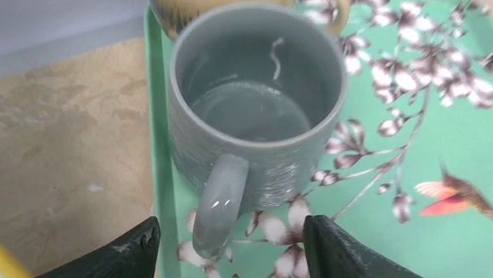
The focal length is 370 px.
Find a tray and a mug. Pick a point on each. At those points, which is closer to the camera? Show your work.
Tray: at (441, 111), depth ≈ 29.6 cm
Mug: at (259, 78), depth ≈ 22.8 cm
Compare the depths: 22.8 < 29.6
Closer: mug
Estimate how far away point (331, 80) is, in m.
0.19
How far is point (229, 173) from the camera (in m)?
0.17
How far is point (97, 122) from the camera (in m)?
0.26
